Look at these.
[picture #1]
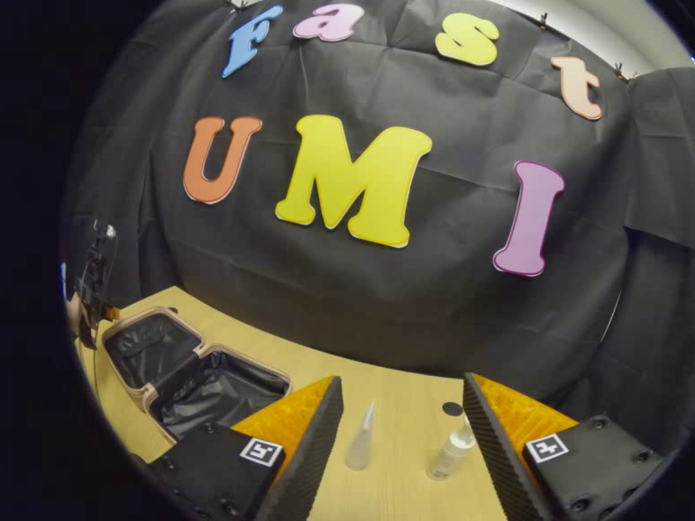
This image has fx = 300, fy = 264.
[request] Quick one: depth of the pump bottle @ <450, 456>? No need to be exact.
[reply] 14 inches
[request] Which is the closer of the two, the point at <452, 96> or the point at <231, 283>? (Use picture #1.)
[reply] the point at <452, 96>
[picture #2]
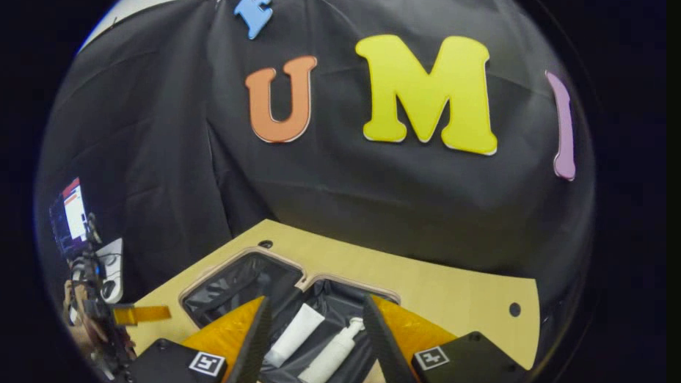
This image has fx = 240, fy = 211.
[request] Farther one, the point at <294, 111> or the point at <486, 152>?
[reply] the point at <294, 111>
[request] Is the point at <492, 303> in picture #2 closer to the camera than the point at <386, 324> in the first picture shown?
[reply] yes
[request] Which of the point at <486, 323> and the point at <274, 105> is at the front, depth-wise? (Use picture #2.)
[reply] the point at <486, 323>
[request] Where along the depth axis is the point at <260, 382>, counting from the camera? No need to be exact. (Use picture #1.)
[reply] 25 inches
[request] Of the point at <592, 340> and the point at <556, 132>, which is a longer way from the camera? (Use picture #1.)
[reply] the point at <592, 340>
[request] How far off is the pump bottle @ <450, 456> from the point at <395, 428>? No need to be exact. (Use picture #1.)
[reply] 9 inches
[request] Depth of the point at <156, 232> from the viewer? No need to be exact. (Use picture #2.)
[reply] 34 inches
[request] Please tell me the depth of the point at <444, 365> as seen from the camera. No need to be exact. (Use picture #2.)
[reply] 2 inches
